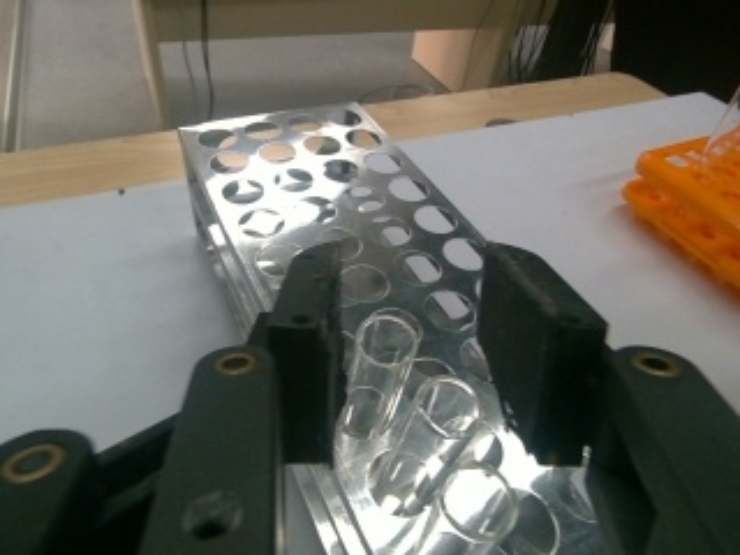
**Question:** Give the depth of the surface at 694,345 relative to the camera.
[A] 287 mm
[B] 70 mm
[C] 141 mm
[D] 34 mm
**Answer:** A

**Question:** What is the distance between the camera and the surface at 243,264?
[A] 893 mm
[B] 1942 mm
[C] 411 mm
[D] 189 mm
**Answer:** D

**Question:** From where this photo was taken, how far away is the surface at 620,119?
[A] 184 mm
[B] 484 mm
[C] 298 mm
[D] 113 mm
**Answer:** B

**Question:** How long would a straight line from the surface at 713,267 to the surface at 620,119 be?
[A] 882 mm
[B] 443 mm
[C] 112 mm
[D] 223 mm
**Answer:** D

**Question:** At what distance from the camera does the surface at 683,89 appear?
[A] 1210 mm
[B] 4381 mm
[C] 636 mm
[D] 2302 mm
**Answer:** A

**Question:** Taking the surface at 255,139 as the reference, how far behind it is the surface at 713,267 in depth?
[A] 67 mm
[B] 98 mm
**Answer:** A

